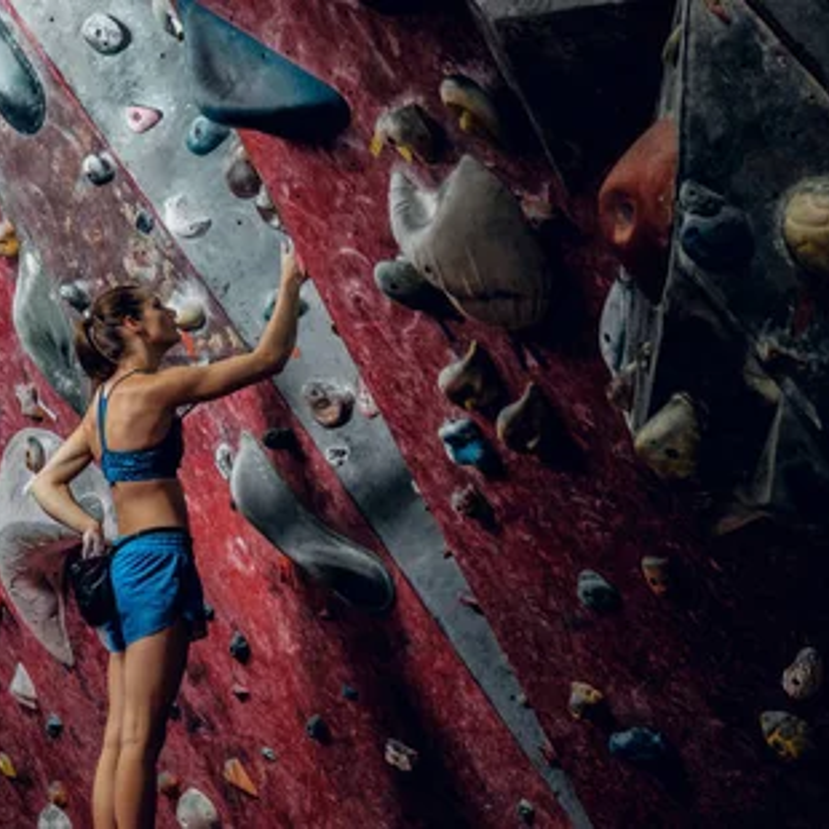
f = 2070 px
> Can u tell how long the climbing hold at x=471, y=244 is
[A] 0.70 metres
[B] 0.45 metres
[B] 0.45 metres
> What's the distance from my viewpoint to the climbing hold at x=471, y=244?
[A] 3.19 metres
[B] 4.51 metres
[B] 4.51 metres
